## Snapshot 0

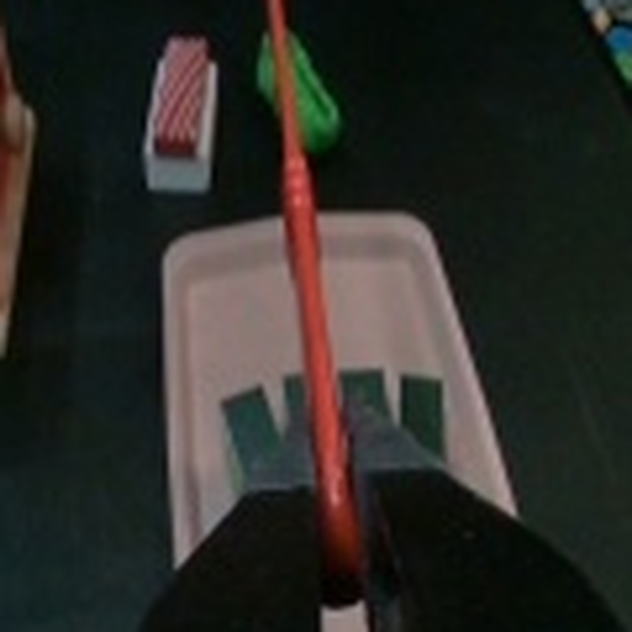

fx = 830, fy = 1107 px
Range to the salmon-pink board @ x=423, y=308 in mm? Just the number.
408
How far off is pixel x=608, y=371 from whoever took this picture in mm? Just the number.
398
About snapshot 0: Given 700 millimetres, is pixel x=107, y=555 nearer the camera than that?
yes
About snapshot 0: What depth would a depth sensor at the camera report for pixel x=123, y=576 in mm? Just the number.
327
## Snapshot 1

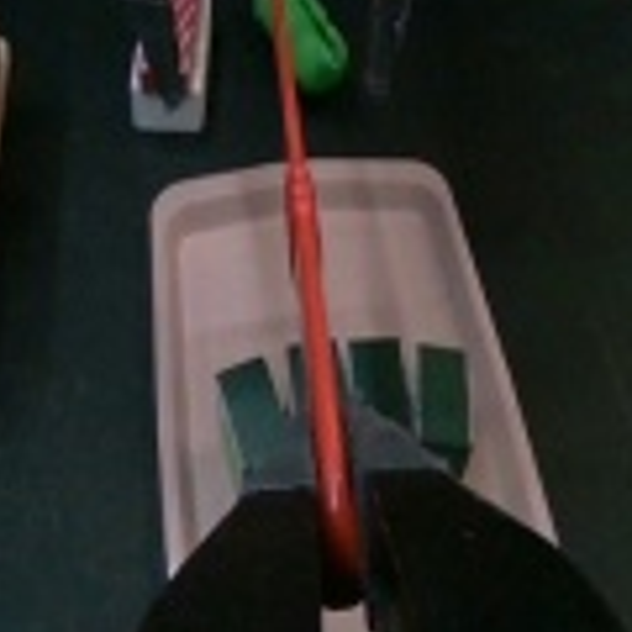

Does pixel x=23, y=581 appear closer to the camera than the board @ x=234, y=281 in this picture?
yes
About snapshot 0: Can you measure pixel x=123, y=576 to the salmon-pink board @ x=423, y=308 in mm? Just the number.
173
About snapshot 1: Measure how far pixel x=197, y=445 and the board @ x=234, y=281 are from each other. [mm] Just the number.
64
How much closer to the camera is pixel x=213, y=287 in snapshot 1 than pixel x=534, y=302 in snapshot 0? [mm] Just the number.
63
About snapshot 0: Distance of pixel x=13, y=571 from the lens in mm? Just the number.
325
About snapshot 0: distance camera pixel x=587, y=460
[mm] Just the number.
370
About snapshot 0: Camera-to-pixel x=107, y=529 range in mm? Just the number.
338
